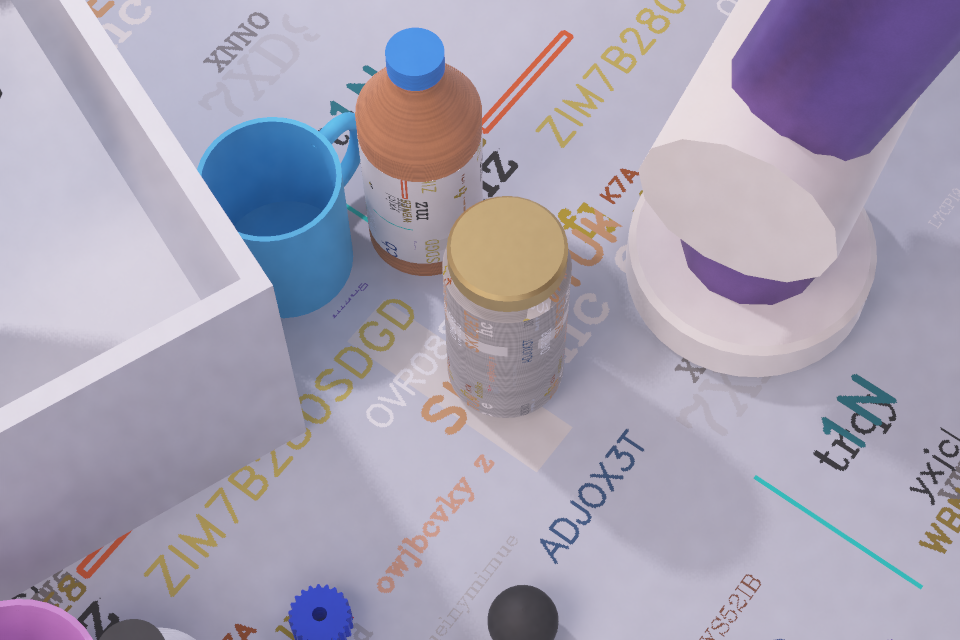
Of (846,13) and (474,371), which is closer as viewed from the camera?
(846,13)

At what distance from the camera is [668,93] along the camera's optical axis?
3.533 feet

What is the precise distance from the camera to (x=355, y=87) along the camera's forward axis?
3.543 ft

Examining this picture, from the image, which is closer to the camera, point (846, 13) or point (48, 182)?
point (846, 13)

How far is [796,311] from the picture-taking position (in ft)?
3.173

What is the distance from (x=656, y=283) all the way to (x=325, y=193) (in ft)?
0.651

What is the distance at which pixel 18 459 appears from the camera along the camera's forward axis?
2.680 feet

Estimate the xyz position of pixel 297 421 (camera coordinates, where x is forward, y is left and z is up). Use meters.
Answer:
(0.957, 0.100, -0.056)

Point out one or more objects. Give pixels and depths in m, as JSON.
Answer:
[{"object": "gear", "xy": [318, 609], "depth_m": 0.910}, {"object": "jar", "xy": [506, 305], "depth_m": 0.857}]

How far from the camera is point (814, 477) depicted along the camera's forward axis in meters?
0.959

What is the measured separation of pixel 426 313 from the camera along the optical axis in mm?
1007

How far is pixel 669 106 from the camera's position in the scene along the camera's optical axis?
1.072 meters

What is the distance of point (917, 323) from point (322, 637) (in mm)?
383

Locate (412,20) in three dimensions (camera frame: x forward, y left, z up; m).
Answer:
(1.103, 0.043, 0.189)

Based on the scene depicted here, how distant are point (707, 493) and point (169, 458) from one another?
0.953 feet

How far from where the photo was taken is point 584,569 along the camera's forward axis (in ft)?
3.069

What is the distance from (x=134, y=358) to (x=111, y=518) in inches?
5.88

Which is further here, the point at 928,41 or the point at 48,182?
the point at 48,182
